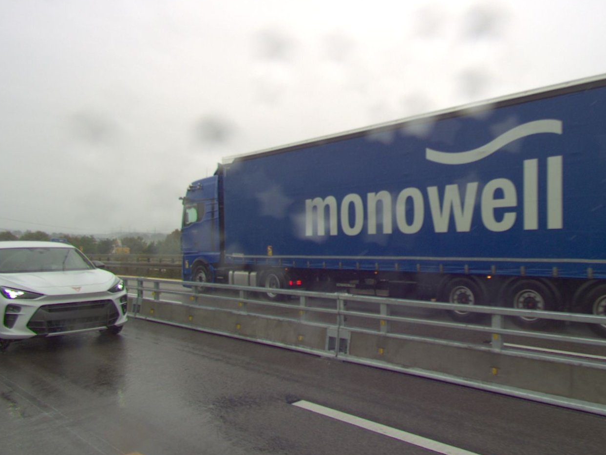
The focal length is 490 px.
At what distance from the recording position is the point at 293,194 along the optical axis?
12.1 metres

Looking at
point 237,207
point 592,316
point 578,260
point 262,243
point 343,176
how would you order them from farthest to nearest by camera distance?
point 237,207 > point 262,243 > point 343,176 > point 578,260 > point 592,316

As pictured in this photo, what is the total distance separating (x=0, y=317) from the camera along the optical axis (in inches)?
319

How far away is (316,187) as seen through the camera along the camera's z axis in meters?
11.7

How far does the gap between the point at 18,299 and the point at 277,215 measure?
6.10 metres

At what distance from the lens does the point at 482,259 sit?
27.7 feet

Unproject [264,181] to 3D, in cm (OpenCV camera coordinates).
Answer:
(-100, -121, 1325)

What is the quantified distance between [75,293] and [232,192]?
6522mm

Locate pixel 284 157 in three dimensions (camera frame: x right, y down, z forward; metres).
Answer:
(-0.46, -1.75, 12.63)

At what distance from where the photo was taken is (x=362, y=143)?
417 inches

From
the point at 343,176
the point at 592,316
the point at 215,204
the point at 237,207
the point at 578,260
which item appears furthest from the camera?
the point at 215,204

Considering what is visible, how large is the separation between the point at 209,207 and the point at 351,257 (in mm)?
6277

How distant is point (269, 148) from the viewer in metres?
13.1

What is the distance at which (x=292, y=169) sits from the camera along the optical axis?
1243 cm

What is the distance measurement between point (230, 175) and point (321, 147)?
4.19 m

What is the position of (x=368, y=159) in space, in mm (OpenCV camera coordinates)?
(1422, -1439, 10485)

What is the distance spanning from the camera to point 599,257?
698 centimetres

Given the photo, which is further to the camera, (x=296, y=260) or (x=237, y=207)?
(x=237, y=207)

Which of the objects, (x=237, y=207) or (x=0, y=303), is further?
(x=237, y=207)

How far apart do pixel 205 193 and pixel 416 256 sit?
7944 mm

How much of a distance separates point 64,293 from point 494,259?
7.35m

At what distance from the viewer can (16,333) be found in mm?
8267
